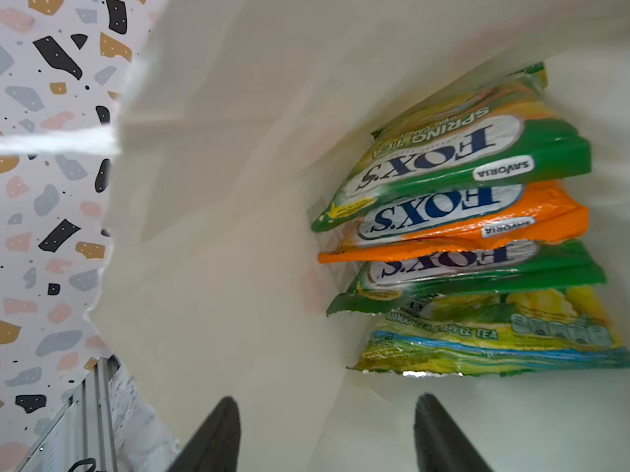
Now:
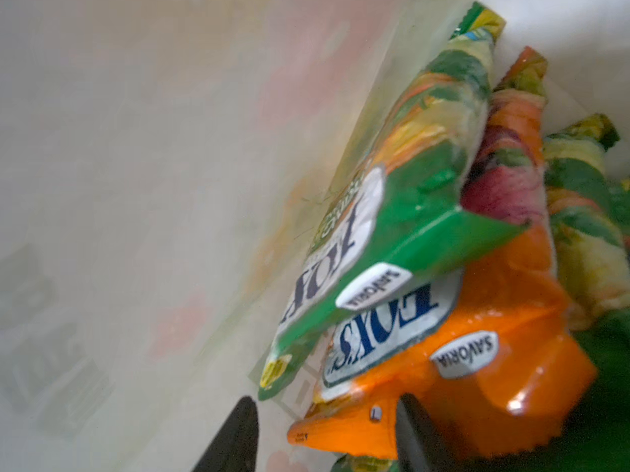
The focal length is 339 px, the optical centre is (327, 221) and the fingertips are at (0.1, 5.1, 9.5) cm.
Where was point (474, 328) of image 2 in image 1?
[528, 214]
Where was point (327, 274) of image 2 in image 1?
[446, 158]
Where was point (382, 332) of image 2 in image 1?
[440, 212]
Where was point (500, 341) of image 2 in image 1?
[537, 223]
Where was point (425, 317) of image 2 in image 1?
[487, 206]
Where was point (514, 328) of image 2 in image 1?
[556, 216]
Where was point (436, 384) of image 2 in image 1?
[477, 241]
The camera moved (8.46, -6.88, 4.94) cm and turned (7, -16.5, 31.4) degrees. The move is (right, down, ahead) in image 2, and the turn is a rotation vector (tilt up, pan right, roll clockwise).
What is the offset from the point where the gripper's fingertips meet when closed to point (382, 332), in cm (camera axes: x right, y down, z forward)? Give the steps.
In image 1: (440, 212)
Lens distortion: small
Corrected for the turn = (440, 212) rotated by (-7, 16.5, -31.4) degrees = (543, 159)
Shift in y = 159 − 332 = -173 px
Pixels from centre = 159 − 221 = -62 px
Depth = (focal length × move down − pixels from centre × move ahead) / shift = (339 × (-6.88) − (-62) × 4.94) / (-173) = (-2332.32 − (-306.28)) / (-173) = -2026.04 / (-173) = 11.7 cm
Right of the camera ≈ 1.9 cm
Down from the camera ≈ 3.6 cm
From the fingertips = (right, down, depth) − fingertips = (1.9, 3.6, 11.7) − (0.1, 5.1, 9.5) = (1.8, -1.5, 2.2) cm
Would closing now pinch that exact spot? no
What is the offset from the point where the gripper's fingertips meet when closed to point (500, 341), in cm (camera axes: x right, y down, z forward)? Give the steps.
In image 1: (537, 223)
Lens distortion: small
Corrected for the turn = (537, 223) rotated by (-7, 16.5, -31.4) degrees = (668, 101)
Shift in y = 101 − 341 = -240 px
Pixels from centre = 101 − 221 = -120 px
Depth = (focal length × move down − pixels from centre × move ahead) / shift = (339 × (-6.88) − (-120) × 4.94) / (-240) = (-2332.32 − (-592.8)) / (-240) = -1739.52 / (-240) = 7.2 cm
Right of the camera ≈ 3.7 cm
Down from the camera ≈ 2.4 cm
From the fingertips = (right, down, depth) − fingertips = (3.7, 2.4, 7.2) − (0.1, 5.1, 9.5) = (3.6, -2.7, -2.3) cm
Would closing now pinch that exact spot? no
